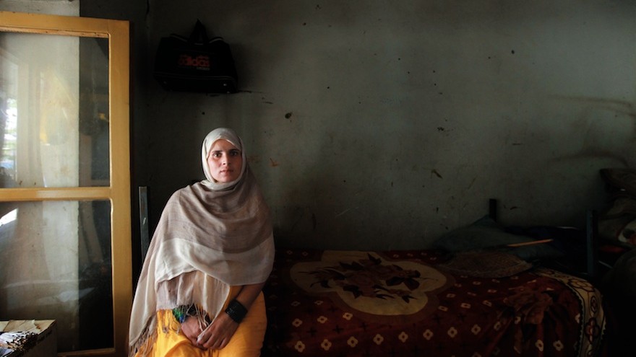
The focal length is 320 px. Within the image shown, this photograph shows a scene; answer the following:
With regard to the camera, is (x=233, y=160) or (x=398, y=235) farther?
(x=398, y=235)

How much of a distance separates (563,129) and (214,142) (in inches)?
108

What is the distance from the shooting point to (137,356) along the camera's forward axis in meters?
1.35

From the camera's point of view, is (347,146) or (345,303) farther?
(347,146)

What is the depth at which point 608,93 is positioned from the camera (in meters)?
2.63

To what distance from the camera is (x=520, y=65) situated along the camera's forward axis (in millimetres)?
2535

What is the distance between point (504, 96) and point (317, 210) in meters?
1.74

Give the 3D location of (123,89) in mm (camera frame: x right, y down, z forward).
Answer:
(-972, -449, 1591)

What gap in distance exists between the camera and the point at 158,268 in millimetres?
1332

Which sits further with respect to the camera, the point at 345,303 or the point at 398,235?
the point at 398,235

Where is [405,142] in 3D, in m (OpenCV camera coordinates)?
(0.68, -0.28, 2.47)

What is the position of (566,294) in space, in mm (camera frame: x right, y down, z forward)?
(1279, 599, 1637)

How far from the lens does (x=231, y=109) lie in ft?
7.62

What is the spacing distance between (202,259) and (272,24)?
179cm

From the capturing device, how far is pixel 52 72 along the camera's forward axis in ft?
5.28

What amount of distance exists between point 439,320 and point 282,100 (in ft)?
5.70

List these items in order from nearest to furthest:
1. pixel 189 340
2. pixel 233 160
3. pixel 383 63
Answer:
pixel 189 340 < pixel 233 160 < pixel 383 63

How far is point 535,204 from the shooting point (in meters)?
2.60

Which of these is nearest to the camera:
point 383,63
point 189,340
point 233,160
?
point 189,340

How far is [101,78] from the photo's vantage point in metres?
1.63

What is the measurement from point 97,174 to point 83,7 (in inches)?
35.0

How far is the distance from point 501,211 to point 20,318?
10.5 ft

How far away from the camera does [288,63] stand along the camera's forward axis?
7.73 ft
